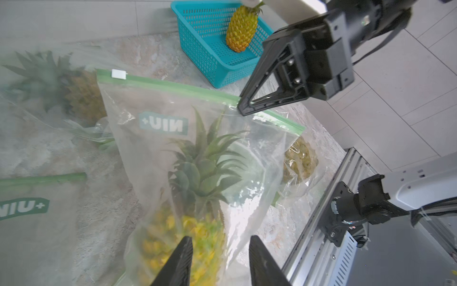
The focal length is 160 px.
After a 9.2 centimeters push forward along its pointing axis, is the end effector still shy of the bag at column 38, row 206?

Yes

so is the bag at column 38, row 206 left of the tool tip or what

Yes

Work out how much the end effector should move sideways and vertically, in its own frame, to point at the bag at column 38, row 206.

28.3 centimeters to the left, 9.6 centimeters down

